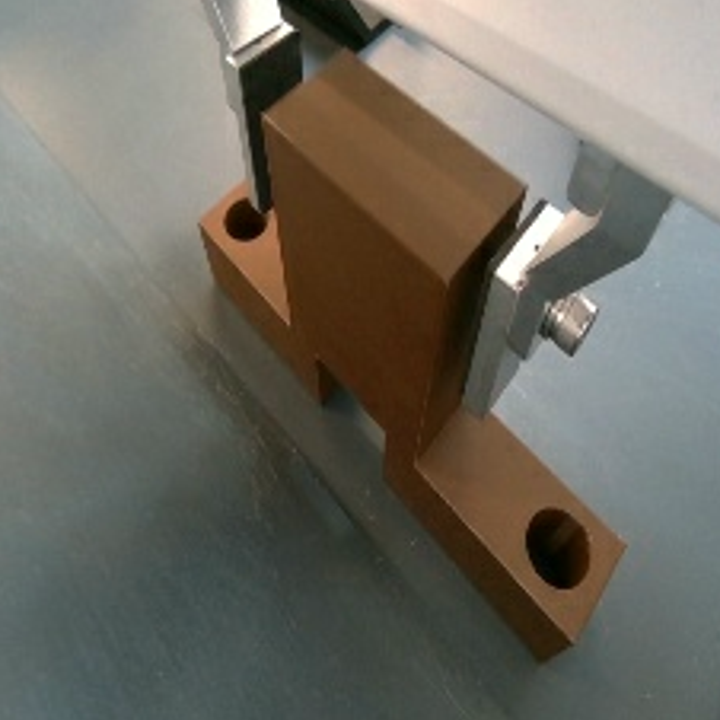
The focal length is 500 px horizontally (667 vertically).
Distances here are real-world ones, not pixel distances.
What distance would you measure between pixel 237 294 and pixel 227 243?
0.020m

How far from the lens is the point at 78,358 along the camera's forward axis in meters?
0.157

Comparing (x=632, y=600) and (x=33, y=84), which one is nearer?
(x=632, y=600)

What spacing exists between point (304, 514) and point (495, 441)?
6.7cm

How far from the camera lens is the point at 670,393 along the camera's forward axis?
0.685 ft

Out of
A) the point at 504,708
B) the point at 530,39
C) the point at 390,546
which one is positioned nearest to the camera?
the point at 530,39

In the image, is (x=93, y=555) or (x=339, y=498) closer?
(x=93, y=555)

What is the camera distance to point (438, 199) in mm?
117

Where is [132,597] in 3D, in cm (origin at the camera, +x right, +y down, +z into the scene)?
(-5.2, 4.1, 11.0)

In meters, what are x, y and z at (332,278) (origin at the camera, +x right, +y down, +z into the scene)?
(-0.008, -0.017, 0.143)

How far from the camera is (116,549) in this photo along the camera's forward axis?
11.7 cm

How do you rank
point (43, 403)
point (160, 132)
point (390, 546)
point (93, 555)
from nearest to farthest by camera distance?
point (93, 555), point (43, 403), point (390, 546), point (160, 132)

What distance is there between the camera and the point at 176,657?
0.106 m

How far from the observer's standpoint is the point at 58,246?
0.198 meters

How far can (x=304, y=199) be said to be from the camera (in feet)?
0.439

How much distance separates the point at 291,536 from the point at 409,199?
0.277 ft

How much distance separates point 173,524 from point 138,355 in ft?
0.212

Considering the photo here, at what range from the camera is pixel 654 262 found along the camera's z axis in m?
0.237

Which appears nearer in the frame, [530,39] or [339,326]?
[530,39]

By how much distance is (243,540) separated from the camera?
0.461ft

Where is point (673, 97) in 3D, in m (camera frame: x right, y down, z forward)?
(0.037, -0.023, 0.060)

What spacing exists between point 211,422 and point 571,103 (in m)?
0.138

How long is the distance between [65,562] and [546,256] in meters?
0.115
